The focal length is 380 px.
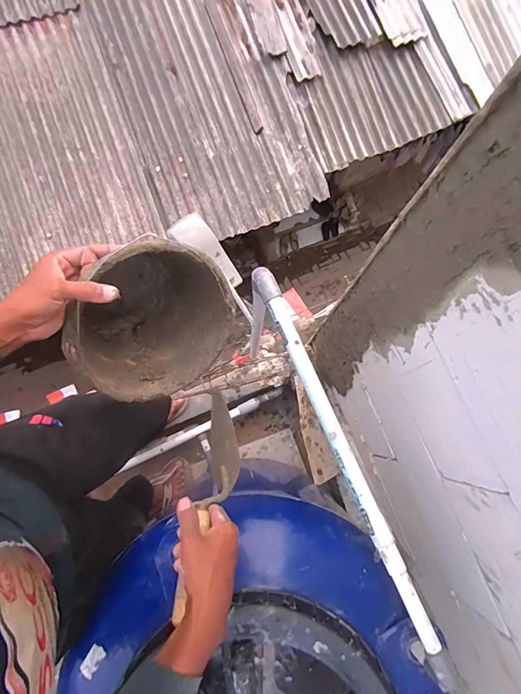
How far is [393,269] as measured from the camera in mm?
600

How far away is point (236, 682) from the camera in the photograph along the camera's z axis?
485 mm

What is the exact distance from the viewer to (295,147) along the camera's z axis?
7.390 feet

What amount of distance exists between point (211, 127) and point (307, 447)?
1.993 meters

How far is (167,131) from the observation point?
86.25 inches

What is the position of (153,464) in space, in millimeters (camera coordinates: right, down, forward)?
(-405, 443, 1434)

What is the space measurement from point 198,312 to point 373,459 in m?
0.695

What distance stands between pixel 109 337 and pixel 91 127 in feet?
7.104

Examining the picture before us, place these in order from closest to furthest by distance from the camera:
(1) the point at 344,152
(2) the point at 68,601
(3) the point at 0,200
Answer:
1. (2) the point at 68,601
2. (3) the point at 0,200
3. (1) the point at 344,152

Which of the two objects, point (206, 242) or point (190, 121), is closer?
point (206, 242)

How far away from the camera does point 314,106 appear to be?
2278mm

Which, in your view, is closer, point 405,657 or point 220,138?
point 405,657

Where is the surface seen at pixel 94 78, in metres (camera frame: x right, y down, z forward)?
(-0.967, -1.563, 2.217)

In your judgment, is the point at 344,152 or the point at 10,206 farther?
the point at 344,152

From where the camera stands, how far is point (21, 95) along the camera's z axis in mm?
2153

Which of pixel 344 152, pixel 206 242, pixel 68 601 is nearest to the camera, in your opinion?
pixel 68 601

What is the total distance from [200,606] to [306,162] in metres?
2.311

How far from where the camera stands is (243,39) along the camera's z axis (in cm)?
226.3

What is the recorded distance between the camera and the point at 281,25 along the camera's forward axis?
7.318 feet

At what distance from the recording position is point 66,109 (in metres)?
2.202

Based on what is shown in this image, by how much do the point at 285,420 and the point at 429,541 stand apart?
0.638 meters

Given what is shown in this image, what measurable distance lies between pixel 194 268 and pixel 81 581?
0.532 metres

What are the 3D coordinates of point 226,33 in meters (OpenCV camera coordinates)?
(-0.198, -1.850, 2.247)
